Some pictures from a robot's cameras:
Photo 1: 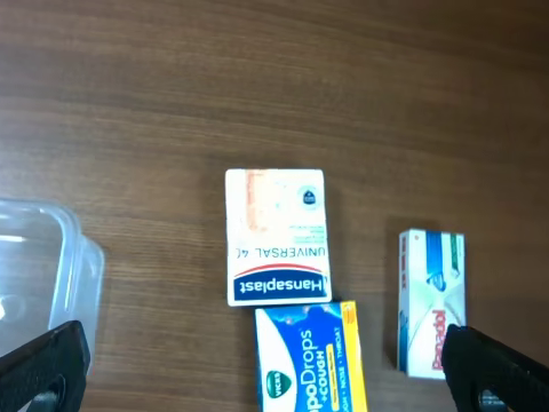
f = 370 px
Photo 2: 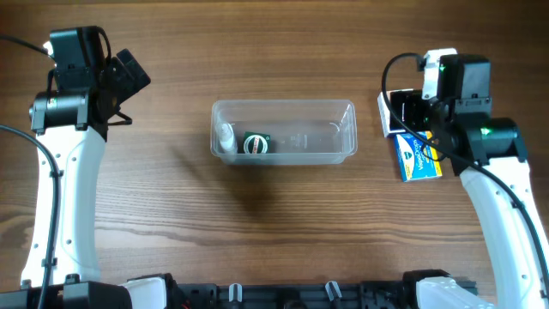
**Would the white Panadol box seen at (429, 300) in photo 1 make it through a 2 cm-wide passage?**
nope

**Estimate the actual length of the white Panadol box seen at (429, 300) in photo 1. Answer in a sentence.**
The overall length of the white Panadol box seen at (429, 300) in photo 1 works out to 12.1 cm.

